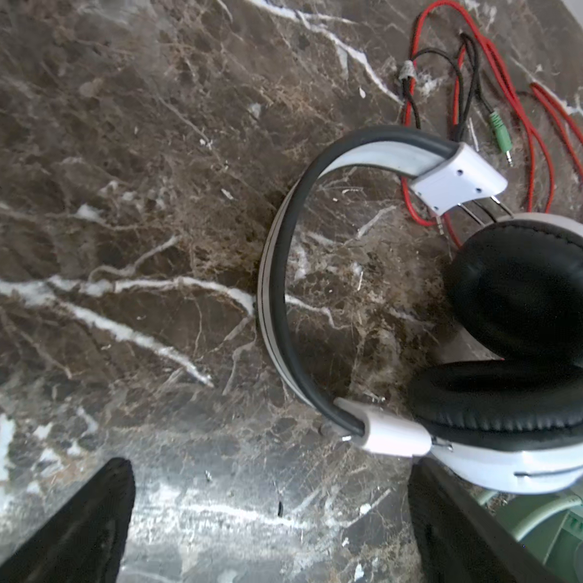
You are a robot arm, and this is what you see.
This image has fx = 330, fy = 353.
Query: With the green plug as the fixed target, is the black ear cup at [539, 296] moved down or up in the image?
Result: up
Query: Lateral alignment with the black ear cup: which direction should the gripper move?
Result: right
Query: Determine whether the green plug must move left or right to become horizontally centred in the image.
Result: left
